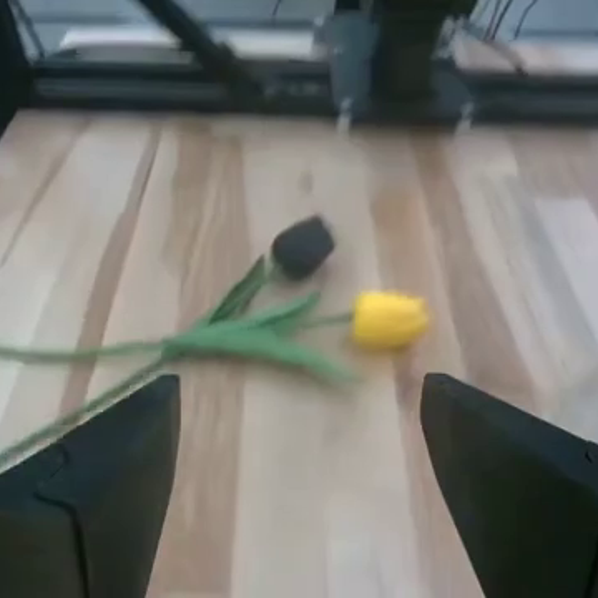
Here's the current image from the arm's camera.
(1) Tell me which way, left or right, the TCP should go for the dark tulip seen at (303, 246). Use a full sentence.
Solution: The dark tulip seen at (303, 246) is positioned to the gripper's right.
(2) Tell me which way, left or right, the TCP should go for the yellow tulip seen at (391, 316). Use a full sentence.
Solution: The yellow tulip seen at (391, 316) is positioned to the gripper's right.
(3) How far ahead, along the approach direction, is the yellow tulip seen at (391, 316) from the gripper fingers? A rough figure will do. Use a full sentence.
Solution: To be level with the yellow tulip seen at (391, 316), the gripper must still advance 8 in.
(4) Estimate the distance from the camera to the dark tulip seen at (303, 246). A rough figure will do. Use a full sentence.
Solution: The dark tulip seen at (303, 246) appears at a camera distance of 14 in.
